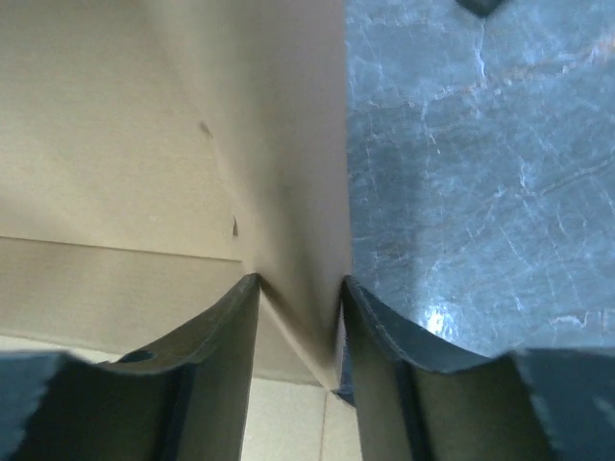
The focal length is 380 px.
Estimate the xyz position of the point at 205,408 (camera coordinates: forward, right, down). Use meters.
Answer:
(0.068, -0.018, 0.032)

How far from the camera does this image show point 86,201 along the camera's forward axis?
0.641 feet

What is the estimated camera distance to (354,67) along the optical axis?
8.49 inches

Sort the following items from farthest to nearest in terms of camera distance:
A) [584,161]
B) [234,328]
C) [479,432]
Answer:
1. [584,161]
2. [234,328]
3. [479,432]

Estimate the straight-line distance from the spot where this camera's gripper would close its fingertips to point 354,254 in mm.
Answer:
62

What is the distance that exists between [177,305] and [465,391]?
0.198m

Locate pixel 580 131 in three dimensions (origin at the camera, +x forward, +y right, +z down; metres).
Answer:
(0.186, 0.138, -0.050)

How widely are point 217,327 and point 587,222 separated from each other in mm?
184

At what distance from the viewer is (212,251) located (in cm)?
21.5

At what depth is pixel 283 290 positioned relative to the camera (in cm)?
14.5

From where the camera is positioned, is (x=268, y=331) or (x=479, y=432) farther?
(x=268, y=331)

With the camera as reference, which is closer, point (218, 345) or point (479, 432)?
point (479, 432)

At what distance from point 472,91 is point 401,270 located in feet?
0.338

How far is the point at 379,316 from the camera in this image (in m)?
0.099

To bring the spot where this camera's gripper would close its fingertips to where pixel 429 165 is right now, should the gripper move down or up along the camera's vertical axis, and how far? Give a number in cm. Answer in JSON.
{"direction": "up", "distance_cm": 5.6}

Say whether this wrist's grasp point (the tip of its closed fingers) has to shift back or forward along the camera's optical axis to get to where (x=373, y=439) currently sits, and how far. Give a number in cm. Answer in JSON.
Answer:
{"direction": "back", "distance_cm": 6.3}

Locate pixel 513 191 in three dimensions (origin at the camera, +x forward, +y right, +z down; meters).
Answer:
(0.190, 0.106, -0.020)

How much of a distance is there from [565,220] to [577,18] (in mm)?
105

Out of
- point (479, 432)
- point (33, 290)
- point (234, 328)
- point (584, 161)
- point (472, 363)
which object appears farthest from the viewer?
point (33, 290)

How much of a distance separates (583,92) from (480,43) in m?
0.057

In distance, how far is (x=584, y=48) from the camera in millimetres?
190

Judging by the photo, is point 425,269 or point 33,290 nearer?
point 425,269

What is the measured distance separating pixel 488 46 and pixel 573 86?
0.047 metres

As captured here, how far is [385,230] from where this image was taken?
0.202 metres

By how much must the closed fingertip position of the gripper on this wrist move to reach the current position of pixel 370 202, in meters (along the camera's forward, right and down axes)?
(0.056, 0.037, -0.037)

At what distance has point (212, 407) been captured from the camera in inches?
2.89

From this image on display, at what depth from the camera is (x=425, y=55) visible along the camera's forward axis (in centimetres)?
20.7
